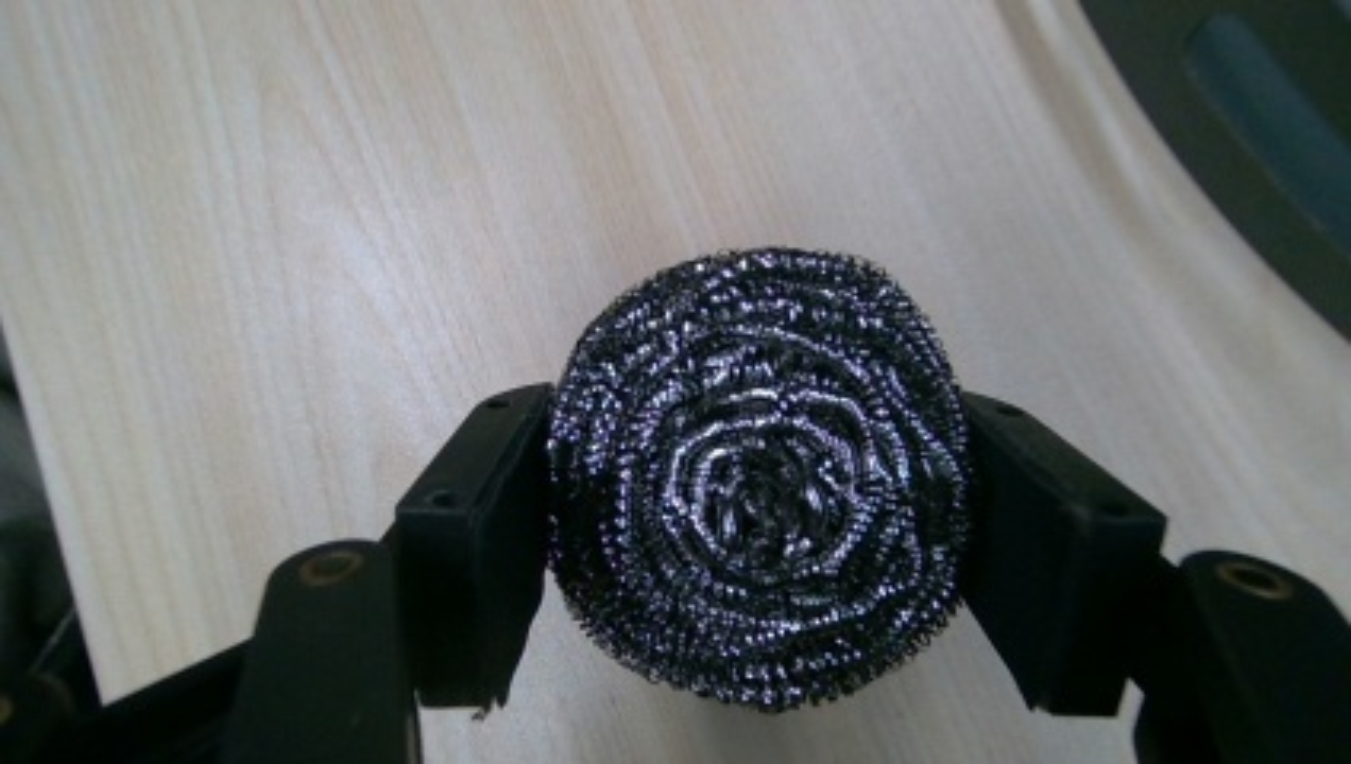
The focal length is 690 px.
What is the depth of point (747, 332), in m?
0.070
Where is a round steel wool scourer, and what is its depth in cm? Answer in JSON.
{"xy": [763, 466], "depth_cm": 6.7}
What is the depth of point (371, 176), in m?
0.145
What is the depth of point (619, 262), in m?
0.140
